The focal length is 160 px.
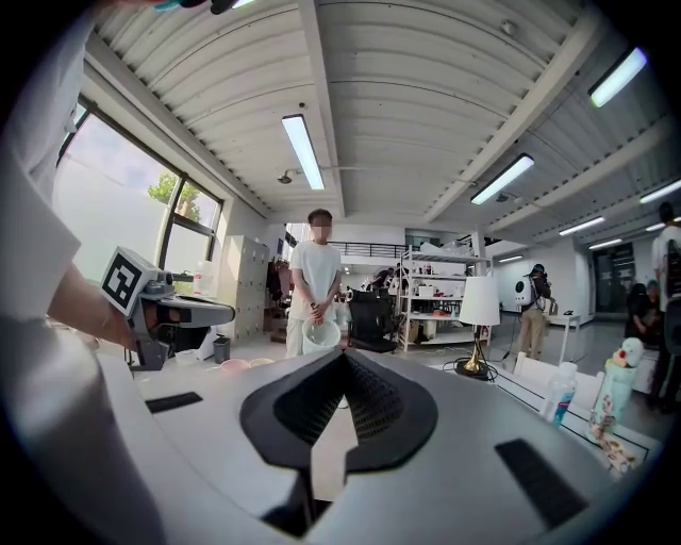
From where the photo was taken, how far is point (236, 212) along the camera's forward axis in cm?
265.2

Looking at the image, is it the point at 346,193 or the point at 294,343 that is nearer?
the point at 294,343

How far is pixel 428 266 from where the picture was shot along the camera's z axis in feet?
9.61

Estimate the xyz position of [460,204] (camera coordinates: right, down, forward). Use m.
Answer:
(2.402, -1.362, 2.759)

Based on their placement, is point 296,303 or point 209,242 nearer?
point 296,303

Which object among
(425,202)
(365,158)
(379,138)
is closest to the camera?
(379,138)

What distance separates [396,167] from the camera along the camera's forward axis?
2.10m

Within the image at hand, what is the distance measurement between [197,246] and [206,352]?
5.571 feet

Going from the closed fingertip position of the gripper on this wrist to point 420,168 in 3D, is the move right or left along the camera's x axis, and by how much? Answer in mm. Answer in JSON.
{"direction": "right", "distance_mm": 1157}

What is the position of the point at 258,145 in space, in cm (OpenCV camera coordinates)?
(-115.7, -169.3, 168.7)

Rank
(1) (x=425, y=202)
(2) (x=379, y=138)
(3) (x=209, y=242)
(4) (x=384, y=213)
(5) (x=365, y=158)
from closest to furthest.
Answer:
(2) (x=379, y=138) < (5) (x=365, y=158) < (3) (x=209, y=242) < (1) (x=425, y=202) < (4) (x=384, y=213)

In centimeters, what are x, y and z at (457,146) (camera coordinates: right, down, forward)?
(142.8, -157.3, 147.1)

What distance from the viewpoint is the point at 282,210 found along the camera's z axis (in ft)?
12.02

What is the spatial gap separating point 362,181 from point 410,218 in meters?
1.60

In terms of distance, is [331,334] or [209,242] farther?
[209,242]

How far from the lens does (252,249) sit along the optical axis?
2.65m

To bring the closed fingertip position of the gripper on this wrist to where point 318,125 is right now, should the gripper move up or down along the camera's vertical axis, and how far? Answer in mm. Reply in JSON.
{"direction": "up", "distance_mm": 1719}

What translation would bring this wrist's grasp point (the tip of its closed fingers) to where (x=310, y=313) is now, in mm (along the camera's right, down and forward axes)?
(-255, 280, 1107)

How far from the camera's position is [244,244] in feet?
7.93

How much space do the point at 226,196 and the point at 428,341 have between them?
460.0 centimetres

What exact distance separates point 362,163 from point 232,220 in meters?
2.47

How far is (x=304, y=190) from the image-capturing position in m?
2.84

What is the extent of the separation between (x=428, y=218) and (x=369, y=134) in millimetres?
2396

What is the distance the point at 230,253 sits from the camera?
93.20 inches

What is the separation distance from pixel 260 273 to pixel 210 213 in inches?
57.75

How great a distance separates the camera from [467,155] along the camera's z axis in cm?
156.5

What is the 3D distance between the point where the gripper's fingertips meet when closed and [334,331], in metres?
1.13
